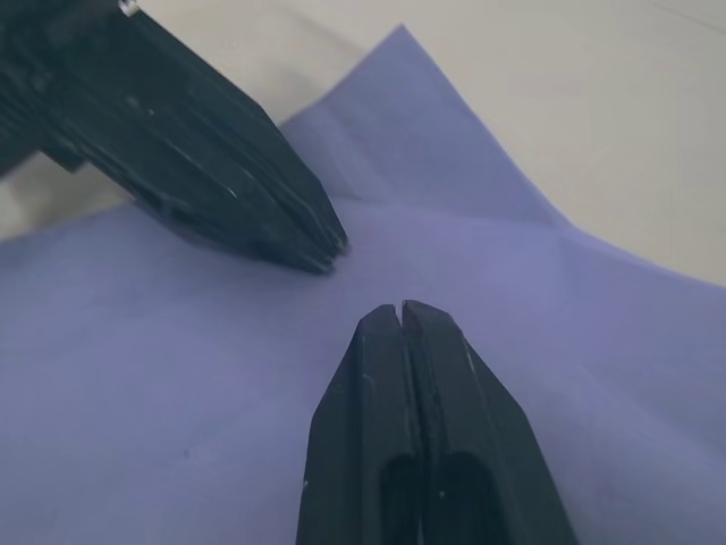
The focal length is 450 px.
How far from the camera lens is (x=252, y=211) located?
100 millimetres

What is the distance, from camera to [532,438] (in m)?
0.061

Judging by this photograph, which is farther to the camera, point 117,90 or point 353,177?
point 353,177

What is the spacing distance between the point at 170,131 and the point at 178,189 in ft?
0.046

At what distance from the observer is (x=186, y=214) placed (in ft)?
0.324

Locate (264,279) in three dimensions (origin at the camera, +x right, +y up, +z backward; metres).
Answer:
(-0.024, -0.003, -0.110)

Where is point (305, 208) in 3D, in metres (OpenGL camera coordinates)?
(-0.014, 0.015, -0.106)

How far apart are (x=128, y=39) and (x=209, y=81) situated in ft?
0.064

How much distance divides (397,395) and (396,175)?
0.275 ft

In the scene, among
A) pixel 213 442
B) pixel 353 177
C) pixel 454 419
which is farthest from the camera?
pixel 353 177

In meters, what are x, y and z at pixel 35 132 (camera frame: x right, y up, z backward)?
(-0.071, 0.030, -0.095)

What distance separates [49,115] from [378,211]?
0.259 ft

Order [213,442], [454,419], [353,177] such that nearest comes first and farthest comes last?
[454,419]
[213,442]
[353,177]

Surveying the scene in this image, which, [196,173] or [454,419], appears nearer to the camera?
[454,419]

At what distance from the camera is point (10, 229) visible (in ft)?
0.435

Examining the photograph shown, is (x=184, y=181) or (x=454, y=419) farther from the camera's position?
(x=184, y=181)

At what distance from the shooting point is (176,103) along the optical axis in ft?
0.331

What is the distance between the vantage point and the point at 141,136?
9.7 cm

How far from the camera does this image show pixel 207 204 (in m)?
0.098

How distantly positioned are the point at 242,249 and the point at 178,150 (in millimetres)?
26

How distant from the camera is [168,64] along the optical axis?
4.06 inches

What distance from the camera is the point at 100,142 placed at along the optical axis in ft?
0.311
